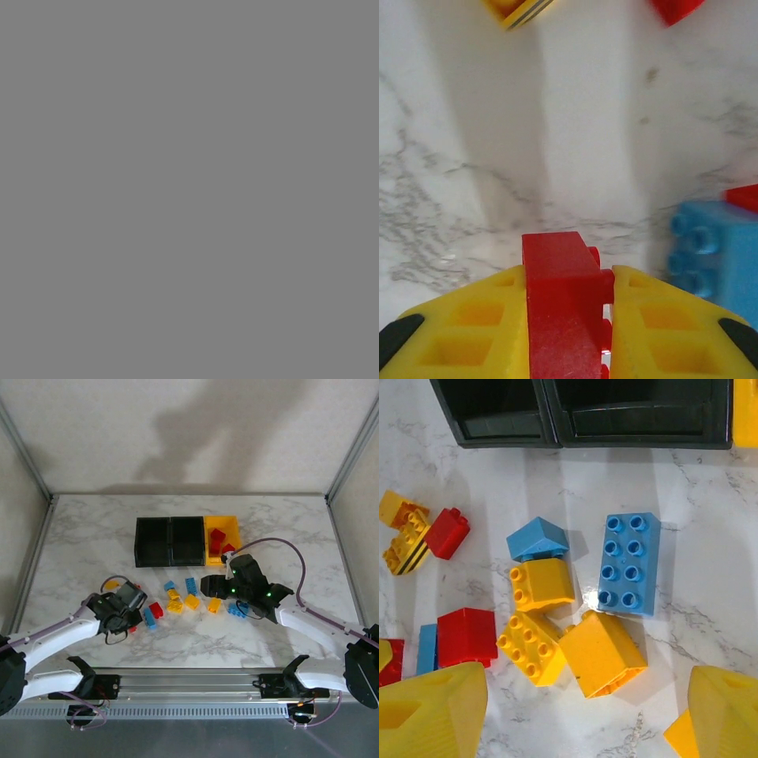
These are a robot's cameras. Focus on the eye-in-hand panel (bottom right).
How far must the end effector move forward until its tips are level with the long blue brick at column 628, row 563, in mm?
124
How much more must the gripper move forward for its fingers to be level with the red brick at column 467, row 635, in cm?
13.4
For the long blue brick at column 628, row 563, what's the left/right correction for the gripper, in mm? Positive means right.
+25
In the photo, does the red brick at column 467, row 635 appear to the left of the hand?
Yes.
